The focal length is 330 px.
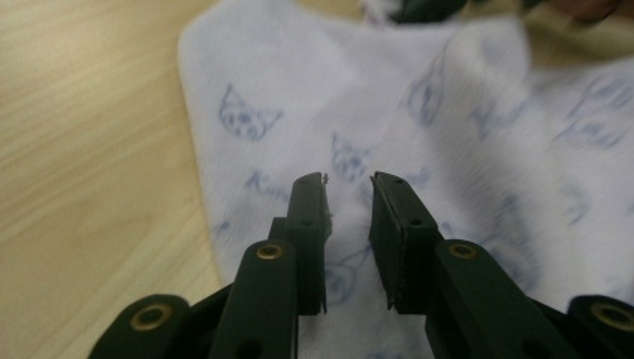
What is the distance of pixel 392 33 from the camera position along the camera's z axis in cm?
18.2

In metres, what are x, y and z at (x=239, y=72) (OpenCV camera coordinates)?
(-0.037, -0.052, 0.157)

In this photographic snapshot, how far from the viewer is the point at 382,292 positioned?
0.097m

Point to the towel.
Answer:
(462,135)

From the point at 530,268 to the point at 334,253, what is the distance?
0.067 m

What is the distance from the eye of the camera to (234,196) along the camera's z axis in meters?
0.110

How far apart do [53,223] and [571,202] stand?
0.209 m

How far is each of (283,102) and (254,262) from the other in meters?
0.101

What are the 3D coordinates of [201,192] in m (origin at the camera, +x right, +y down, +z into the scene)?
(-0.045, 0.005, 0.124)

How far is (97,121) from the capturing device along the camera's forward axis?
0.138 metres

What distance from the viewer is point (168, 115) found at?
0.147 metres

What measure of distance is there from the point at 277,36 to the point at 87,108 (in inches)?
3.89

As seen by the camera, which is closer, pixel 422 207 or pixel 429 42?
pixel 422 207

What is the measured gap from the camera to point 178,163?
0.135 meters

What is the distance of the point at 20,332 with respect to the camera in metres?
0.097

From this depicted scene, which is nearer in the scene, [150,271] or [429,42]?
[150,271]

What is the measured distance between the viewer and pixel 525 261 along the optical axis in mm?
111

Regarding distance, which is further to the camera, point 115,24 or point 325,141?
point 115,24
